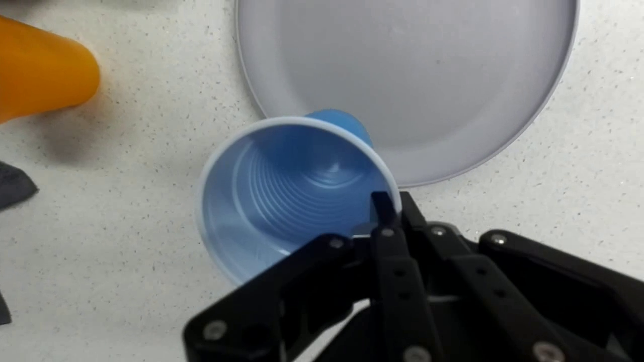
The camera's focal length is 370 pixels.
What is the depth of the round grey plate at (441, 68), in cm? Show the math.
Physical span ~ 24.4 cm
Edge pixels: (252, 93), (550, 93)
Apparent span = 550 - 252 = 298 px
Depth = focal length * physical span / apparent span = 370 * 24.4 / 298 = 30.3 cm
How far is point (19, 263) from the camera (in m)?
0.383
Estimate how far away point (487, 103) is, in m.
0.310
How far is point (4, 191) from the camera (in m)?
0.345
